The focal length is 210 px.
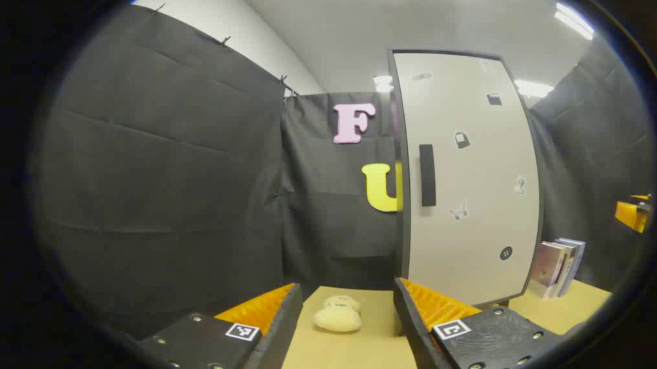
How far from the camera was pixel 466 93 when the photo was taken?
41.3 cm

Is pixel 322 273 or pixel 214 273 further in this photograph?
pixel 322 273

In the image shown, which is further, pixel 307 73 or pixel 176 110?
pixel 307 73

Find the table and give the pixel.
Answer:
[341, 366]

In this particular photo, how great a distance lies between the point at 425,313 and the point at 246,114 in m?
1.239

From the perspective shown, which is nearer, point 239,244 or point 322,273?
point 239,244

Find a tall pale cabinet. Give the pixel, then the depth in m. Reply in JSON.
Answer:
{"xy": [470, 180], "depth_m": 0.396}

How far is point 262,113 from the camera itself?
3.920 ft

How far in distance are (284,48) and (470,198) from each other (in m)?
2.713

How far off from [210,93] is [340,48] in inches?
86.12

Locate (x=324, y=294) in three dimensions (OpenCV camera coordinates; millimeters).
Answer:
(-27, 571, 823)

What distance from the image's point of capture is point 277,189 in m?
1.257

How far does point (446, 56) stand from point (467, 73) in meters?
0.101

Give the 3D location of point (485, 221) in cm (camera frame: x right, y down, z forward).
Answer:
(36.8, 10.6, 37.9)

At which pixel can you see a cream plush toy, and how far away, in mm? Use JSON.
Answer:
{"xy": [337, 315], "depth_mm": 518}

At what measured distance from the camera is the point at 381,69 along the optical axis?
257.9 cm

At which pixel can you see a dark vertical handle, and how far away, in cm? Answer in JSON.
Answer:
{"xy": [426, 175], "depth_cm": 41.2}

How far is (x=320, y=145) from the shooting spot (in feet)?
4.399

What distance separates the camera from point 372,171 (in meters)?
1.247

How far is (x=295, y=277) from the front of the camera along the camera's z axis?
1.162 meters

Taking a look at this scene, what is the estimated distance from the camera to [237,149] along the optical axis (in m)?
1.006
